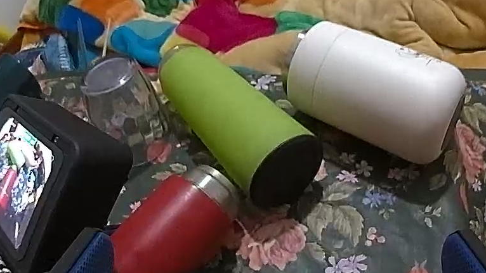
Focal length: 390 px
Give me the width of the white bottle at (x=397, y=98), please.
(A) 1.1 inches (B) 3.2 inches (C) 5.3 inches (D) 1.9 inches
(B)
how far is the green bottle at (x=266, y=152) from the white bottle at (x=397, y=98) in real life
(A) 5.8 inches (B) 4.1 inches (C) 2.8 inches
(B)
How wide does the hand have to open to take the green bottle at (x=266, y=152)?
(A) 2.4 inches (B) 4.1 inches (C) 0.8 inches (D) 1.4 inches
(A)
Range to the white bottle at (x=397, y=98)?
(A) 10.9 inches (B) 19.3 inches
(A)
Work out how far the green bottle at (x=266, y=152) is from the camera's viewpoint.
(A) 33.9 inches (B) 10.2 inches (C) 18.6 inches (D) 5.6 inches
(B)
